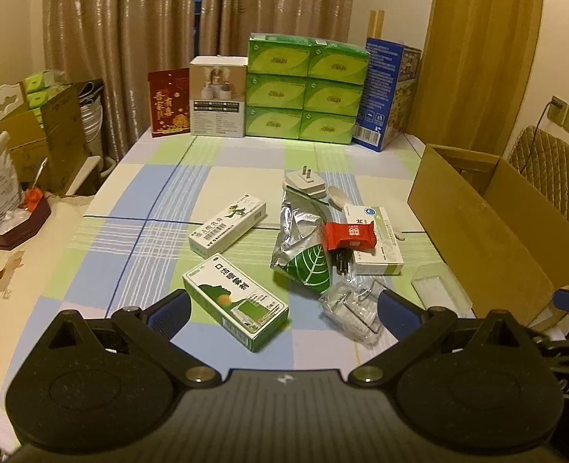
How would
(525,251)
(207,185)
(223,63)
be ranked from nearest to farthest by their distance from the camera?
(525,251)
(207,185)
(223,63)

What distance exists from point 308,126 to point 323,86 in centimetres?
10.6

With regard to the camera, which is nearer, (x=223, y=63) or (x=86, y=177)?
(x=223, y=63)

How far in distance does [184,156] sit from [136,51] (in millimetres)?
1186

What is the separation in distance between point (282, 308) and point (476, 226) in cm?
27.2

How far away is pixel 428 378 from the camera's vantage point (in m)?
0.054

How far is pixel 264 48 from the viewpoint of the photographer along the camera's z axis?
518 mm

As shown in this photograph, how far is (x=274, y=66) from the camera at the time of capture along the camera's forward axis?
548mm

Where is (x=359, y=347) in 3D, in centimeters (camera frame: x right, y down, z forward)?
(8.4, 13.1, 29.6)

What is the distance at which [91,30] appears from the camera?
103.9 cm

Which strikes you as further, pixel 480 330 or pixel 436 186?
pixel 436 186

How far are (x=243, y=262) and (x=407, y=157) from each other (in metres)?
0.541

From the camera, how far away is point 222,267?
0.329m

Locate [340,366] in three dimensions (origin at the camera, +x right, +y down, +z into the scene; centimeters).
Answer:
(5.9, 14.4, 27.7)

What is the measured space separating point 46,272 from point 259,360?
74.1 centimetres

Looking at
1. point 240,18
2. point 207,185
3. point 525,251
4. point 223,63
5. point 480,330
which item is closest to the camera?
point 480,330

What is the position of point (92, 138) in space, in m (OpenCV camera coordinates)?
(-1.035, -0.491, 1.225)

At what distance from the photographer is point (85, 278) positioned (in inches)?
12.54

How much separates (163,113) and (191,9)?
99.5 centimetres

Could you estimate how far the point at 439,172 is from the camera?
0.406m

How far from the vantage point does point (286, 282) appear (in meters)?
0.361

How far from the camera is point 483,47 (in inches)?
23.85

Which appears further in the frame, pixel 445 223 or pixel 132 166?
pixel 132 166
